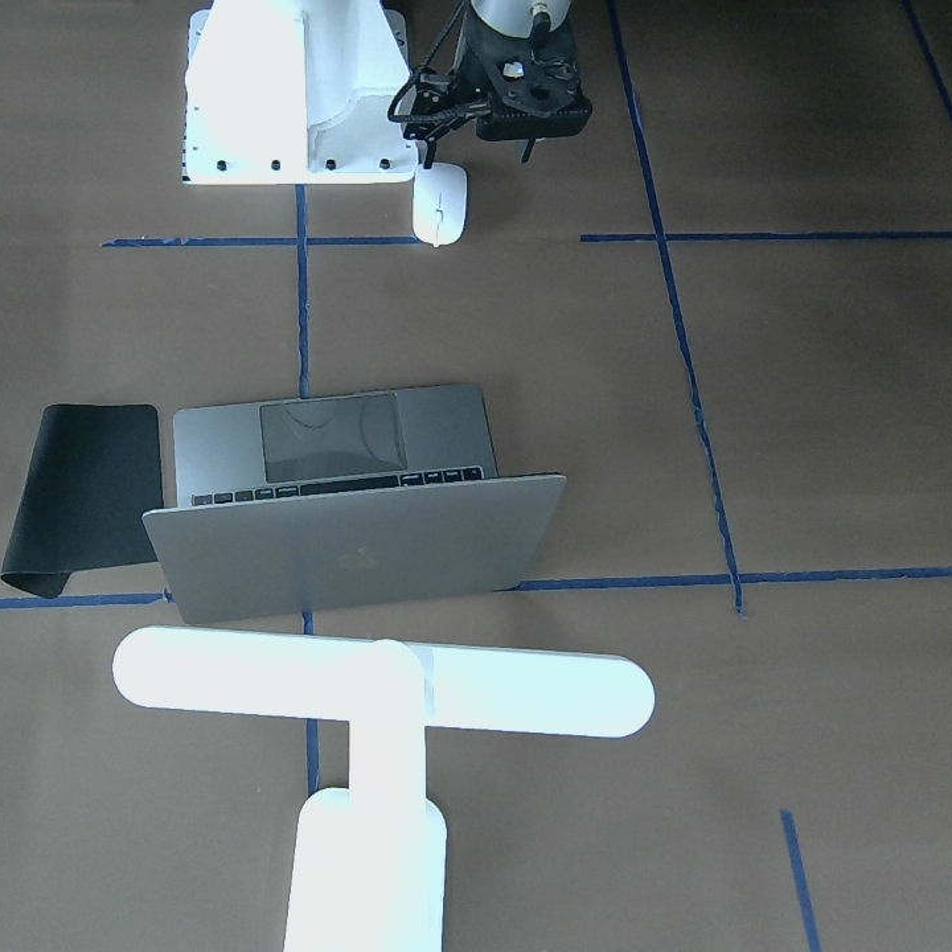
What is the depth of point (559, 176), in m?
1.058
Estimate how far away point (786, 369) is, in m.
0.962
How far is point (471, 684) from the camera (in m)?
0.465
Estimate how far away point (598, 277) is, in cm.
100.1
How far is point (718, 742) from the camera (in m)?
0.798
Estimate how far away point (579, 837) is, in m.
0.756
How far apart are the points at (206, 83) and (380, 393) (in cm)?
43.5
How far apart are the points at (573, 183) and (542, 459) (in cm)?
36.4
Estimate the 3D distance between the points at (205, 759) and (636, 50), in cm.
97.2
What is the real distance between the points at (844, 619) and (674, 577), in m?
0.160
